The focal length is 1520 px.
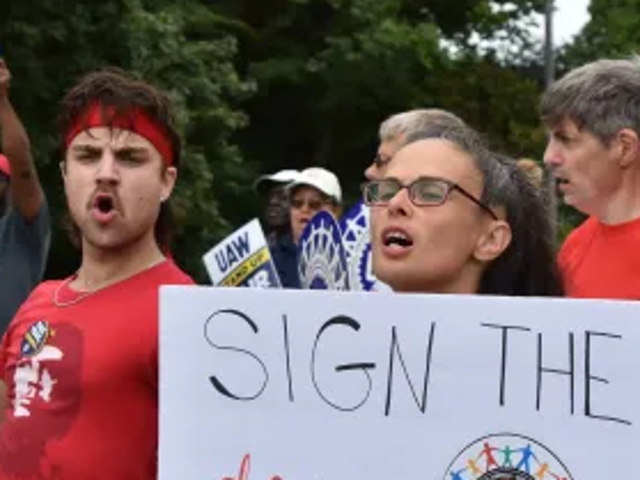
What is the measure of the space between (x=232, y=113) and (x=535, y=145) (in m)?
7.78

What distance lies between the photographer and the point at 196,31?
2467 cm

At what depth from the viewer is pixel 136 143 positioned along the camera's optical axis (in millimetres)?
2792

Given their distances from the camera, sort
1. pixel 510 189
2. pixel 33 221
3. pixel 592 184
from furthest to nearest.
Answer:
pixel 33 221 → pixel 592 184 → pixel 510 189

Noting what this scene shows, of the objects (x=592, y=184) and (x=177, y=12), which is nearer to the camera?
(x=592, y=184)

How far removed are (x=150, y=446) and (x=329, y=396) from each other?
0.48 meters

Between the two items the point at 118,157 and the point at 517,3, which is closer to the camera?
the point at 118,157

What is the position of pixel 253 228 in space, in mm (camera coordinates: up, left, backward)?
(51, 300, -6856)

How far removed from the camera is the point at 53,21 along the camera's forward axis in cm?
1916

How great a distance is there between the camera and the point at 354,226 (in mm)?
7080

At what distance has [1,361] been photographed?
2.87 metres

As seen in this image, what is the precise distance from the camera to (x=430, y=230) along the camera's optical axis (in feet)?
7.89

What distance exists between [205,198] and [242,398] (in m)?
18.0

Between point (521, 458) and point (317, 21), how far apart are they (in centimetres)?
2660

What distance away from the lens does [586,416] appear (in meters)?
2.11

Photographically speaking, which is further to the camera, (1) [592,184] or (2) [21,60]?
(2) [21,60]

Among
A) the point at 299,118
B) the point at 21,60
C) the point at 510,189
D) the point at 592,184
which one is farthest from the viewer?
the point at 299,118

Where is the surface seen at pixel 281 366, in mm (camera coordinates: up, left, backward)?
(-200, 62, -2402)

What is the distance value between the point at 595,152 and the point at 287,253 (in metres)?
4.65

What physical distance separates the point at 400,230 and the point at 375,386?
263 millimetres

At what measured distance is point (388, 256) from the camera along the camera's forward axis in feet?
7.95

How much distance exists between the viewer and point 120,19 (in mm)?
19641

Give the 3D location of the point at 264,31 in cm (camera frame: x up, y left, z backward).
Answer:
(389, 103, -2848)
